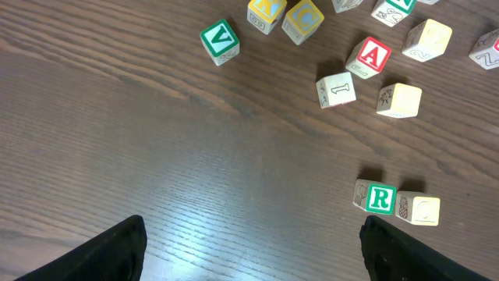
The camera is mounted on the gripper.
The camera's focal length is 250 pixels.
Q: To get rid of the pale block near x=335, y=85 with a single half-width crop, which side should I cut away, left or right?
A: Right.
Q: Which border of the image, right or left, is farther from the yellow-faced cube near x=429, y=37?
A: Left.
Q: Wedging a spacer between the yellow-faced cube near x=429, y=37 and the pale block near x=335, y=85, should it be placed just right or left of the pale block near x=335, y=85 in the image?
A: Right.
